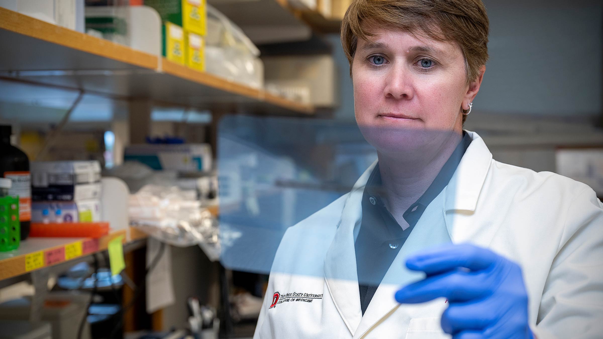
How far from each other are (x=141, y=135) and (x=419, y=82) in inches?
64.2

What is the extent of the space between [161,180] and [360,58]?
1.13 meters

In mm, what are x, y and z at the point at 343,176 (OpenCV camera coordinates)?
(72, 11, 750)

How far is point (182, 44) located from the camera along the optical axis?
1.48 m

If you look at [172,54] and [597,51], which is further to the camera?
[597,51]

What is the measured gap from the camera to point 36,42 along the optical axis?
90cm

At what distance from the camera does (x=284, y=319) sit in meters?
0.81

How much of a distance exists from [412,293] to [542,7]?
2.80m

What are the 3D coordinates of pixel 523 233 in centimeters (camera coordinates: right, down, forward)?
(33, 9, 66)

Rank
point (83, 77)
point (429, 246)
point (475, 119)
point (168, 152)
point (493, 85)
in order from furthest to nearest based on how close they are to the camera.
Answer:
point (168, 152) → point (83, 77) → point (493, 85) → point (475, 119) → point (429, 246)

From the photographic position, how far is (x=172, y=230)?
1.46 meters

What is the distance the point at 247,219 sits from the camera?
85 centimetres

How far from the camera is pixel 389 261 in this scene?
0.66 m

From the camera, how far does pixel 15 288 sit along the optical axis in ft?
6.97

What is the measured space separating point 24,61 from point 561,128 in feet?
4.72

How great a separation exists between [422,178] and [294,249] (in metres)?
0.26

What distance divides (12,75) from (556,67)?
8.43 ft

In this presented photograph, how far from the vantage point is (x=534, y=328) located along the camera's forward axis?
1.99ft

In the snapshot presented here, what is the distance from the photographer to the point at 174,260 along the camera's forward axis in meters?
2.16

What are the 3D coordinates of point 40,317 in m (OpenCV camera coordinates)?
(-0.84, 0.48, 1.42)

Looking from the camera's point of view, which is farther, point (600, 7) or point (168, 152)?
point (600, 7)

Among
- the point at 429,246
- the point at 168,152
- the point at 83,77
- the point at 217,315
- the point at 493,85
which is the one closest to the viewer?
the point at 429,246

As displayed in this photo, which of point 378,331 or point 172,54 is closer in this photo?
point 378,331
